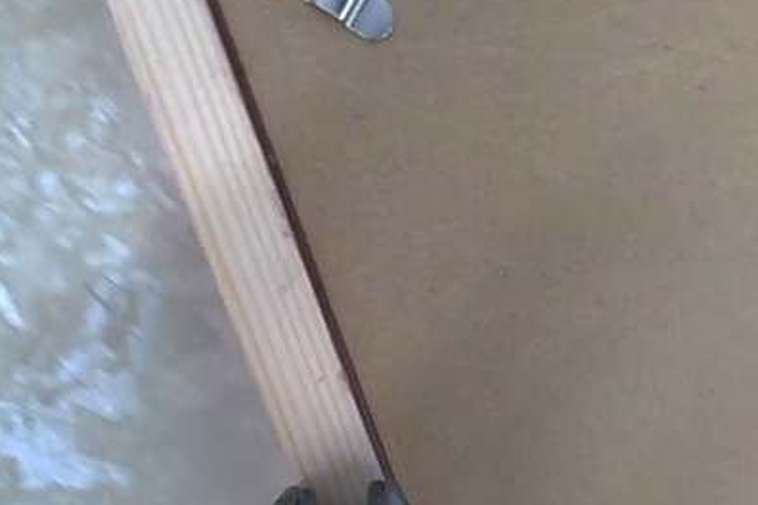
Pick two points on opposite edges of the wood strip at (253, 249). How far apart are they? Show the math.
Actual size ≈ 1.6 cm
Edge pixels: (211, 266), (293, 234)
Apparent size = √((293 - 211)² + (266 - 234)²) = 88 px
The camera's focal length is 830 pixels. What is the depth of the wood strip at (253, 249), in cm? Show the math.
Depth = focal length · actual size / apparent size = 830 · 1.6 / 88 = 15.1 cm
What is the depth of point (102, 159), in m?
0.15
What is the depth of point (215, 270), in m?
0.15
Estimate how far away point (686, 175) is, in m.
0.16
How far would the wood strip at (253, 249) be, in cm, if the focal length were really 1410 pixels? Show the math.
Depth = focal length · actual size / apparent size = 1410 · 1.6 / 88 = 25.6 cm
